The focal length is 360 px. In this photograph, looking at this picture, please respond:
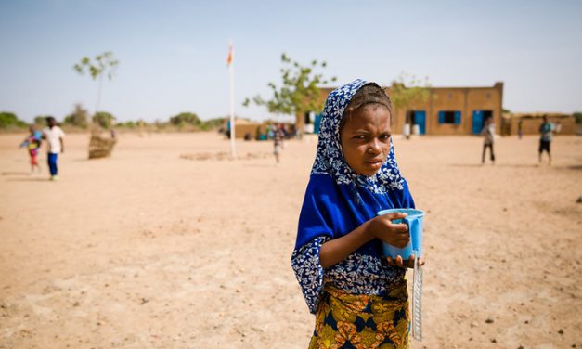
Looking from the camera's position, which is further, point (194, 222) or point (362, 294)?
point (194, 222)

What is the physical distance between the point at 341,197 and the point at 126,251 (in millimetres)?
4197

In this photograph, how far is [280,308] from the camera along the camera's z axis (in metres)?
3.19

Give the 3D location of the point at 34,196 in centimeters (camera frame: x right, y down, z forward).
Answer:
(-595, 51, 841)

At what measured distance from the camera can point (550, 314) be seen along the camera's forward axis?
9.82 feet

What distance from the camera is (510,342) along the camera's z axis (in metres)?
2.64

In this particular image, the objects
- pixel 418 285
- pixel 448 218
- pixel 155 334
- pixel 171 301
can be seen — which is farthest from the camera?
pixel 448 218

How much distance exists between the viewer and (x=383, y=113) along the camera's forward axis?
4.38 feet

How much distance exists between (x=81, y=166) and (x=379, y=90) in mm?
15558

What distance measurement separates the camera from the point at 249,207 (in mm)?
7035

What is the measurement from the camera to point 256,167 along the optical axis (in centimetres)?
1361

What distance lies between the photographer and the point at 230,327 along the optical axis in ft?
9.55

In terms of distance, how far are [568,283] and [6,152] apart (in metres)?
25.1

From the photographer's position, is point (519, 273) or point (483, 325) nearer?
point (483, 325)

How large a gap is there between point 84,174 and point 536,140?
30.3m

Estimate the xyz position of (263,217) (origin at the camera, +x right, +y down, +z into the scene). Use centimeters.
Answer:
(-48, 75, 625)

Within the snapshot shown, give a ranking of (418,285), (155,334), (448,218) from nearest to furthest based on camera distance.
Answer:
(418,285)
(155,334)
(448,218)

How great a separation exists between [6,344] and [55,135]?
898 cm

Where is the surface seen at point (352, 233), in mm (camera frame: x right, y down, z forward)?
(211, 203, 1244)

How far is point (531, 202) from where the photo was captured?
22.7 ft

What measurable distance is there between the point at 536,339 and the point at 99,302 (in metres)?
3.65

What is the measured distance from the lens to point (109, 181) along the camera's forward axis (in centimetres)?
1049

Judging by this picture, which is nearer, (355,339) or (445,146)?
(355,339)
